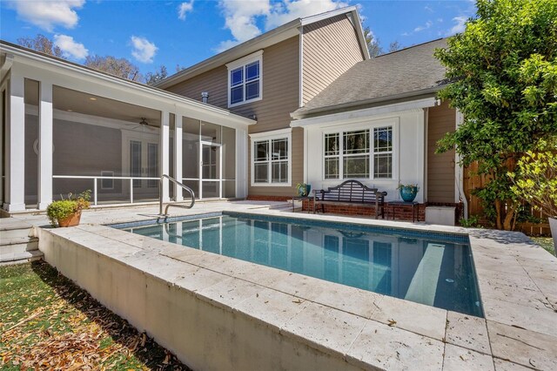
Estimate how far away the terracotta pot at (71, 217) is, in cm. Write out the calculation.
Edge pixels: (58, 224), (81, 213)
Real span ~ 42.5 cm
Span in pixels = sqrt((81 - 58)**2 + (224 - 213)**2) = 25 px
Focal length ~ 270 px
Depth = focal length * real span / span in pixels = 270 * 42.5 / 25 = 459.0 cm
